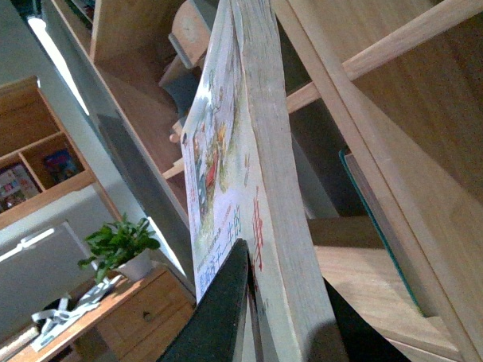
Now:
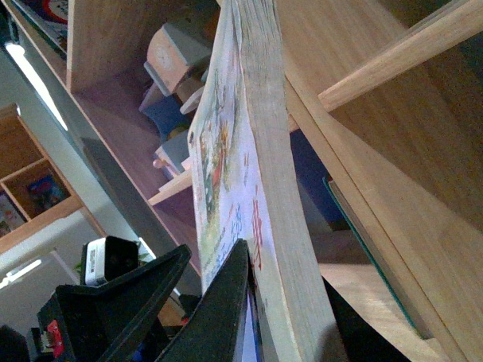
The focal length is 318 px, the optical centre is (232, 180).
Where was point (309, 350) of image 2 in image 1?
on the gripper
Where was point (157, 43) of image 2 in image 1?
[183, 14]
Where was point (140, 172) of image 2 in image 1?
[156, 145]
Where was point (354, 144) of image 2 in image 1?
[374, 114]
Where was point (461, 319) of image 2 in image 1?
[464, 293]
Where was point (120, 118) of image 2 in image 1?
[140, 92]
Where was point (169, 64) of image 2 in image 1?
[194, 36]
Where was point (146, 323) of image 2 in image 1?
moved
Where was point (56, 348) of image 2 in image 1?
moved
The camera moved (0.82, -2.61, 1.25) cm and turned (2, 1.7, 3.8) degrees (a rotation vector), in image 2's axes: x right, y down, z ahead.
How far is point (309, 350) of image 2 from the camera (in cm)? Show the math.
In image 1: it moves with the camera, so can't triangulate
Depth ≈ 6.3 cm
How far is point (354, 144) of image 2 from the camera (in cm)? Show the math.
In image 1: (374, 114)
Lens distortion: small
With the camera's turn undone = (374, 114) rotated by (-2, -1.7, -3.8) degrees = (358, 117)
Parallax in y = 117 - 144 = -27 px
Pixels from centre = 117 - 180 = -63 px
Depth = (focal length × move down - pixels from centre × move ahead) / parallax = (318 × (-2.61) - (-63) × 1.25) / (-27) = (-829.98 - (-78.75)) / (-27) = -751.23 / (-27) = 27.8 cm
